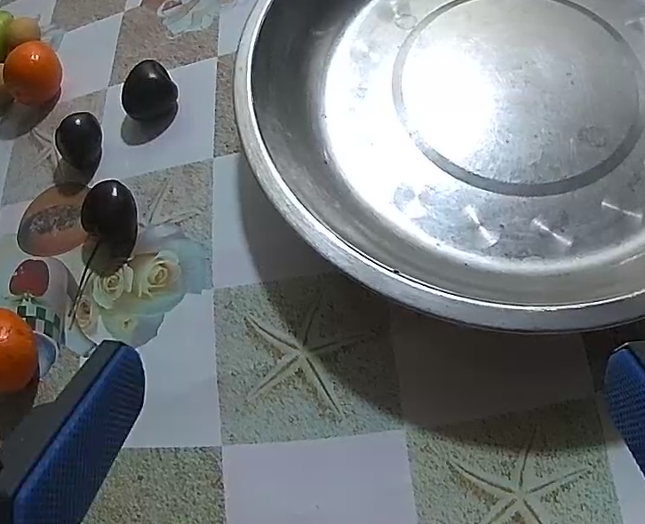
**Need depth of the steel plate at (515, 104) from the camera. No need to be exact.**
Estimated at 22 cm.

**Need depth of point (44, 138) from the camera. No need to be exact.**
Estimated at 28 cm.

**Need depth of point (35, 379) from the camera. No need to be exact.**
Estimated at 22 cm.

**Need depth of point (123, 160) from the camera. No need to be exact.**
Estimated at 25 cm.

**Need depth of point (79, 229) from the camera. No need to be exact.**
Estimated at 25 cm.

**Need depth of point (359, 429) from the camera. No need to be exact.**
Estimated at 19 cm.

